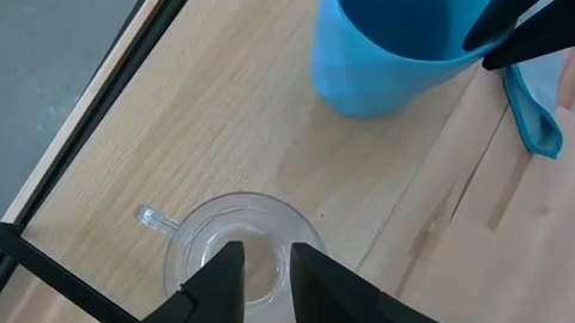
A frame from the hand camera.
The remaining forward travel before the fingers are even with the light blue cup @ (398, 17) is 15 cm.
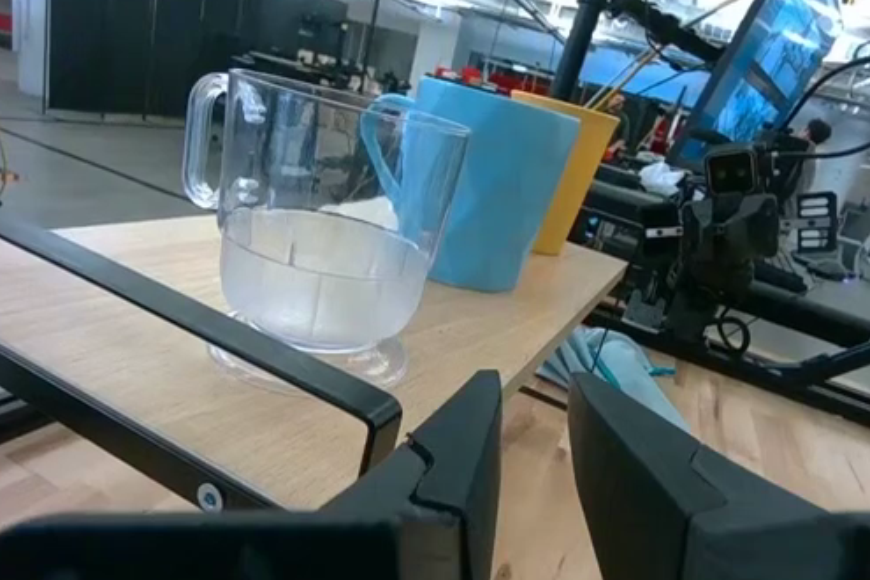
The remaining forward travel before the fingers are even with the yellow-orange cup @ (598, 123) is 36 cm.
